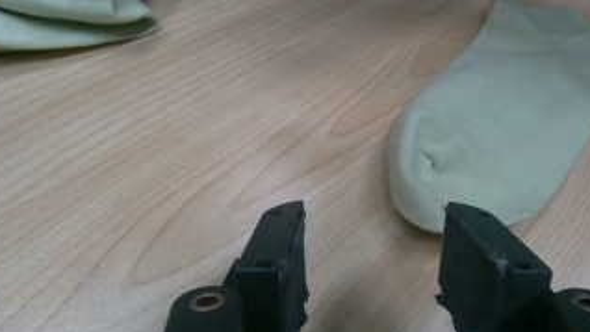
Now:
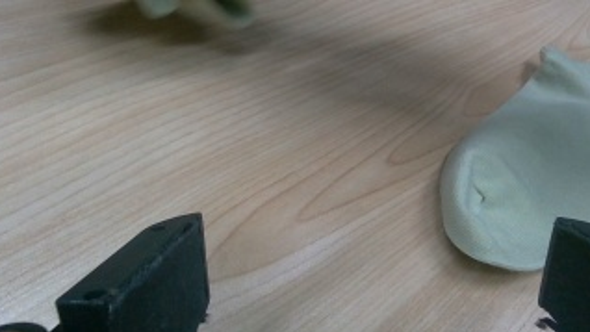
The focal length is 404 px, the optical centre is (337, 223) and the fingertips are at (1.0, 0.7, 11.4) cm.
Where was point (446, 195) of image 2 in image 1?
[392, 164]
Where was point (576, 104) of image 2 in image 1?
[528, 53]
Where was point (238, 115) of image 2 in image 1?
[164, 99]
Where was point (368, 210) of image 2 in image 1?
[312, 188]
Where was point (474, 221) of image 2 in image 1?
[421, 190]
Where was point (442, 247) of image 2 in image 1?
[393, 219]
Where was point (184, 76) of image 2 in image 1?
[101, 62]
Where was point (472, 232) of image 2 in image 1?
[419, 202]
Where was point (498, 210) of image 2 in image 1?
[449, 173]
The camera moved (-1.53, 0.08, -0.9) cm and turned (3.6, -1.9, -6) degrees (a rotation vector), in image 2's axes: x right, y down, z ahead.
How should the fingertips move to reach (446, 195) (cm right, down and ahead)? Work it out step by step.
Match in image 1: (392, 164)
Lens distortion: small
With the camera's turn undone = (392, 164) rotated by (-3.6, 1.9, 6) degrees = (410, 196)
Shift in x = 410 - 446 = -36 px
Pixels from centre = 410 - 337 = 73 px
Depth = (focal length · move right - pixels from centre · move ahead) / shift = (404 · (-1.53) - 73 · (-0.9)) / (-36) = (-618.12 - (-65.7)) / (-36) = -552.42 / (-36) = 15.3 cm
Right of the camera = (x - centre x) · depth / focal length = (446 - 337) · 15.3 / 404 = 4.1 cm
Down from the camera = (y - centre y) · depth / focal length = (195 - 223) · 15.3 / 404 = -1.1 cm
Offset = (right, down, depth) - fingertips = (4.1, -1.1, 15.3) - (1.0, 0.7, 11.4) = (3.1, -1.8, 3.9) cm
Would closing now pinch that exact spot? no
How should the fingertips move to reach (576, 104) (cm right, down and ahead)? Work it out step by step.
Match in image 1: (528, 53)
Lens distortion: small
With the camera's turn undone = (528, 53) rotated by (-3.6, 1.9, 6) degrees = (556, 101)
Shift in x = 556 - 576 = -20 px
Pixels from centre = 556 - 337 = 219 px
Depth = (focal length · move right - pixels from centre · move ahead) / shift = (404 · (-1.53) - 219 · (-0.9)) / (-20) = (-618.12 - (-197.1)) / (-20) = -421.02 / (-20) = 21.1 cm
Right of the camera = (x - centre x) · depth / focal length = (576 - 337) · 21.1 / 404 = 12.5 cm
Down from the camera = (y - centre y) · depth / focal length = (104 - 223) · 21.1 / 404 = -6.2 cm
Offset = (right, down, depth) - fingertips = (12.5, -6.2, 21.1) - (1.0, 0.7, 11.4) = (11.5, -6.9, 9.7) cm
Would closing now pinch that exact spot? no
